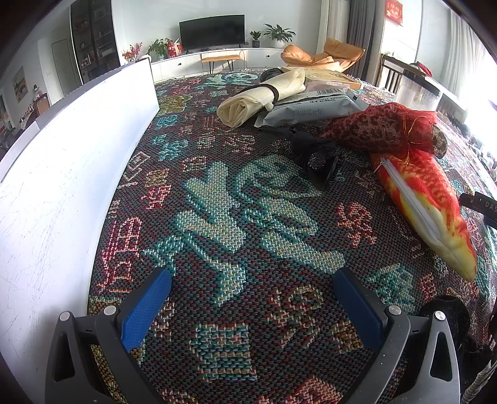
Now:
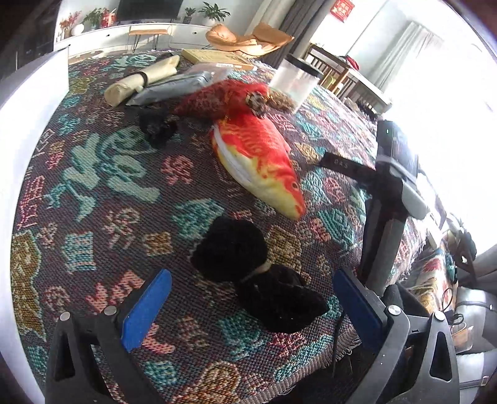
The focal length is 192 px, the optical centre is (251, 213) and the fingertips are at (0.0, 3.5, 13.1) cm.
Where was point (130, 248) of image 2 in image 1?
[314, 345]
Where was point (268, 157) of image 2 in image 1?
[452, 209]
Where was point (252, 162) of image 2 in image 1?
[442, 216]
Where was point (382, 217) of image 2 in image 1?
out of view
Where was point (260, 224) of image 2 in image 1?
[440, 288]
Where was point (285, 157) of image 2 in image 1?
[458, 206]
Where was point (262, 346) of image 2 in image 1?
out of view
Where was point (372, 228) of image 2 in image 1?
out of view
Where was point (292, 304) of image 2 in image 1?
out of view
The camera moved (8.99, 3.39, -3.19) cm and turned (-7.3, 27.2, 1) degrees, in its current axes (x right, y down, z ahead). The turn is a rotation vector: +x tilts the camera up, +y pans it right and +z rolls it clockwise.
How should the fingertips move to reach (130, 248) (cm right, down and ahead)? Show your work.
Same point in image 1: (314, 345)
Lens distortion: too large to triangulate
Depth ~ 13.1 cm
Right of the camera ~ -9.8 cm
Down from the camera ~ 2.8 cm
From the fingertips = (right, down, depth) - fingertips = (-9.8, 2.8, 13.1) - (0.0, 3.5, 13.1) = (-9.8, -0.7, 0.0) cm
Would the fingertips close on that exact spot? no
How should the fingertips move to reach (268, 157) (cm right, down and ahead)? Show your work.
Same point in image 1: (452, 209)
Lens distortion: too large to triangulate
Depth ~ 18.6 cm
Right of the camera ~ 1.7 cm
Down from the camera ~ -5.6 cm
From the fingertips = (right, down, depth) - fingertips = (1.7, -5.6, 18.6) - (0.0, 3.5, 13.1) = (1.7, -9.1, 5.5) cm
Would the fingertips close on that exact spot? no
